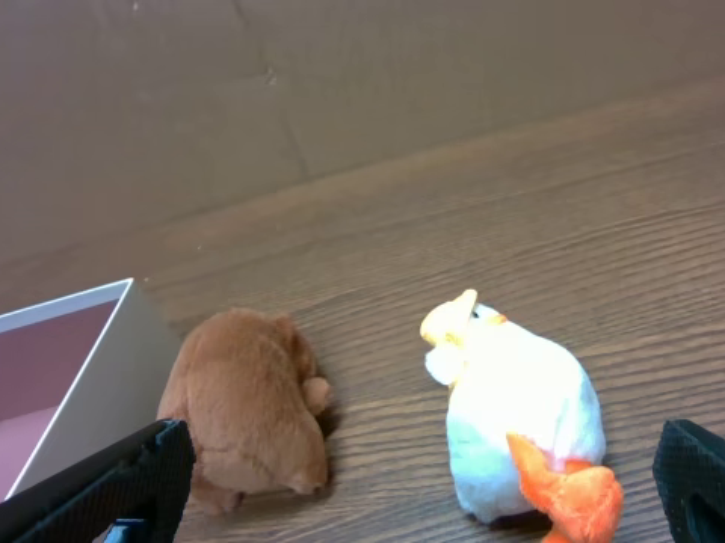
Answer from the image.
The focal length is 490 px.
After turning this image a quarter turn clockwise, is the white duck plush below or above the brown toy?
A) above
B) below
B
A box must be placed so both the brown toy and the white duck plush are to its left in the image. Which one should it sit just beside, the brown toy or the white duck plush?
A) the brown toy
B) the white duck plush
B
